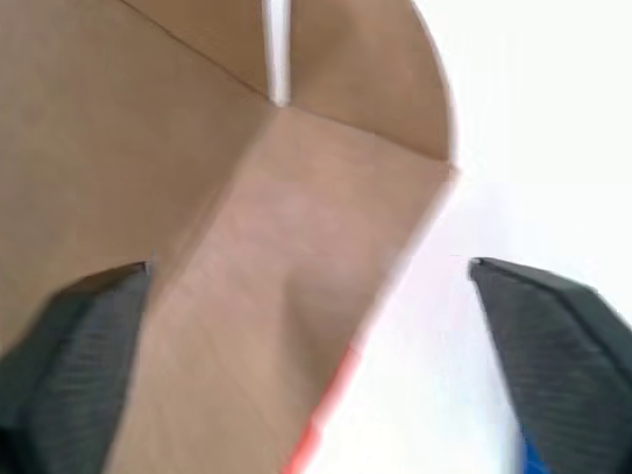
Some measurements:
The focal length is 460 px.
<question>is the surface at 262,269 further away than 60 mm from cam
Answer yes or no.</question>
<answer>yes</answer>
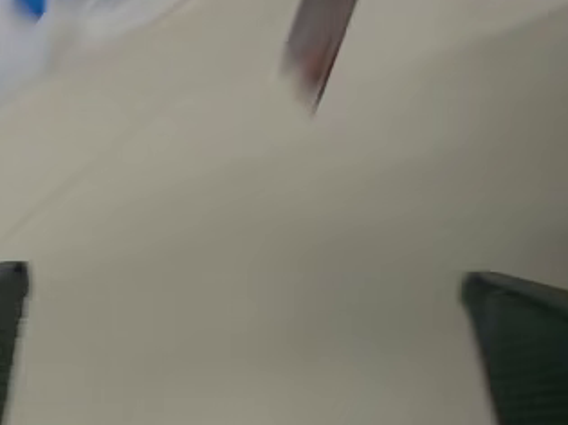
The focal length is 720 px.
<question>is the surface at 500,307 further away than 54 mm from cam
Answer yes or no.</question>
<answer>yes</answer>
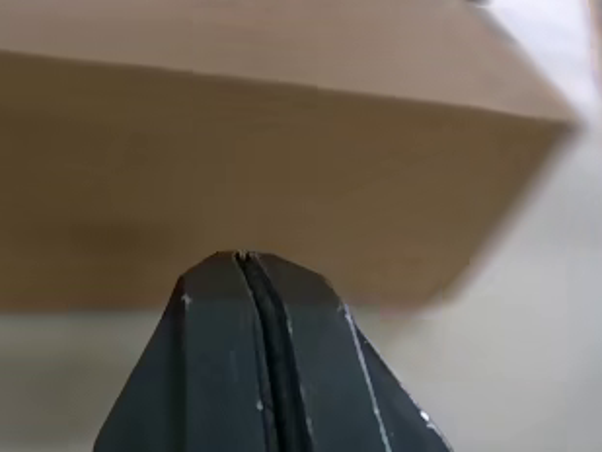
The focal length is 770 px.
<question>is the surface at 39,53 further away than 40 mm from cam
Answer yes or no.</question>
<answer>yes</answer>
